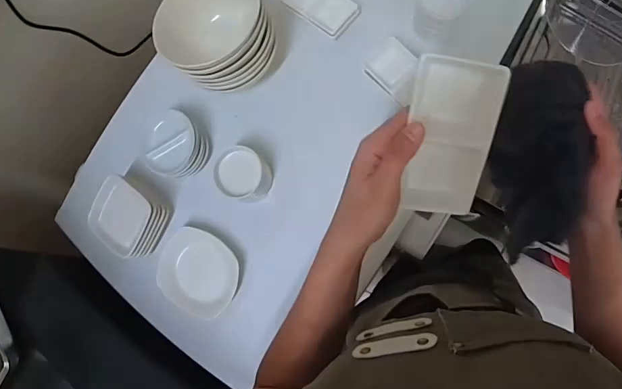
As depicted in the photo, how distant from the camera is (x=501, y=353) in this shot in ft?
0.834

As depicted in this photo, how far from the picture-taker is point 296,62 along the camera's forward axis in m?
0.609

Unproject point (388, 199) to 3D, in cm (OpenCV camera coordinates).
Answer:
(5.7, 0.4, 30.1)

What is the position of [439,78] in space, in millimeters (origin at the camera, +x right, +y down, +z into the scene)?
(91, -83, 277)

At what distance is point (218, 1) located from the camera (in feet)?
1.618

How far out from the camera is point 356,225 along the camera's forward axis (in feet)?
1.033

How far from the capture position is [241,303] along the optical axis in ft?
1.944

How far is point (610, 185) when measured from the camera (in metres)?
0.261

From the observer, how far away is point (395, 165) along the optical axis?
0.289m

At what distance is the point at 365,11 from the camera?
61.0 centimetres

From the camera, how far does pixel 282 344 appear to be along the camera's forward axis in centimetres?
39.2

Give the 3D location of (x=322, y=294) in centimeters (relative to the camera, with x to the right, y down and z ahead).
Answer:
(0.8, 8.7, 35.6)
